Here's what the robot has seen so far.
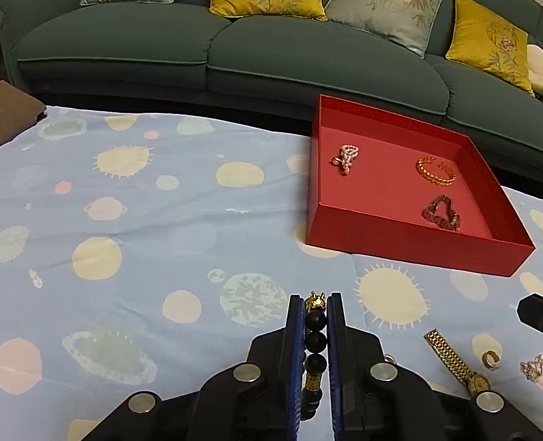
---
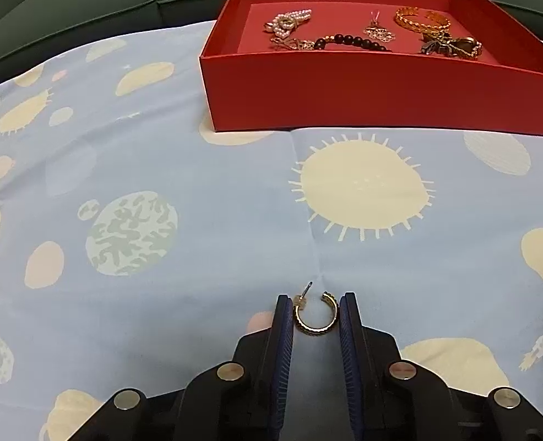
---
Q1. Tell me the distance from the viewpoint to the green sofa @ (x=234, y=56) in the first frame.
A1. 837 mm.

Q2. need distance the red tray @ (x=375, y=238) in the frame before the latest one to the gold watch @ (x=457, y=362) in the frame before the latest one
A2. 130 mm.

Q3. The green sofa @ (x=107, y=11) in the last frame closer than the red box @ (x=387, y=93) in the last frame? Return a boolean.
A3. False

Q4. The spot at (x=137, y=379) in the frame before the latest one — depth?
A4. 196 mm.

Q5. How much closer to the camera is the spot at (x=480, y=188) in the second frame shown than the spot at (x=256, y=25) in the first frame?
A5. 774 mm.

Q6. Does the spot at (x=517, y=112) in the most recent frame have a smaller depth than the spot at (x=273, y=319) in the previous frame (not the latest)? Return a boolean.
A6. True

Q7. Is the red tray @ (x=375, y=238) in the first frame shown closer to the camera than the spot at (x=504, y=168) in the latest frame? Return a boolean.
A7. False

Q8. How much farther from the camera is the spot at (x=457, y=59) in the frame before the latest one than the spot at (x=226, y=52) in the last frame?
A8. 870 mm.

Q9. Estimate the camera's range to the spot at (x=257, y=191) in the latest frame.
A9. 164 mm.

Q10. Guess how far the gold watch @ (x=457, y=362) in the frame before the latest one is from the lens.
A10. 230 mm.

